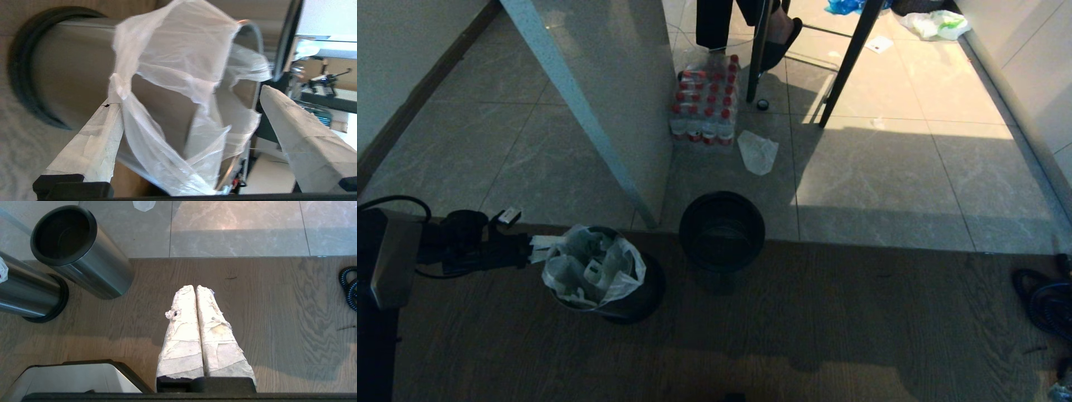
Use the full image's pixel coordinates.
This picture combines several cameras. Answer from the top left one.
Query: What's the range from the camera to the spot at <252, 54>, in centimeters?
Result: 23.2 centimeters
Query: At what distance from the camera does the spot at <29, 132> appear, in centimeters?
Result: 31.7 centimeters
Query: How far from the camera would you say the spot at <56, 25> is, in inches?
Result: 11.7 inches
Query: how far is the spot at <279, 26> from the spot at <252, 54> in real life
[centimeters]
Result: 16.6 centimeters
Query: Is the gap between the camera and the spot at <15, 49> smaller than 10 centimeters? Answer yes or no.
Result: no
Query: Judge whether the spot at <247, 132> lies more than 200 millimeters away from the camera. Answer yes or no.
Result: yes
